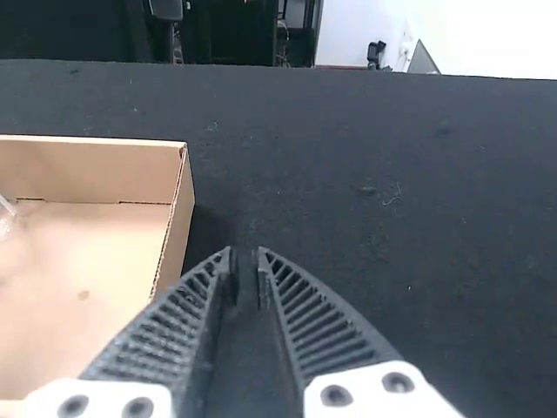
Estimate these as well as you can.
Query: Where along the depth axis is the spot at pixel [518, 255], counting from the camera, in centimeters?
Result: 25.4 cm.
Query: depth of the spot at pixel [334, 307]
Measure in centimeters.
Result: 10.6 cm.
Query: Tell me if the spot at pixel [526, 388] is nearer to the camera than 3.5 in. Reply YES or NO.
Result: NO.
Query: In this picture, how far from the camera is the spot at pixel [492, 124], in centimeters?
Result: 34.7 cm.
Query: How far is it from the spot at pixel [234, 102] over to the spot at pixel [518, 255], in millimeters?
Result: 257 mm.
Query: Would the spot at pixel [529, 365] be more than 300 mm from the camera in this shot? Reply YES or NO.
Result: NO.
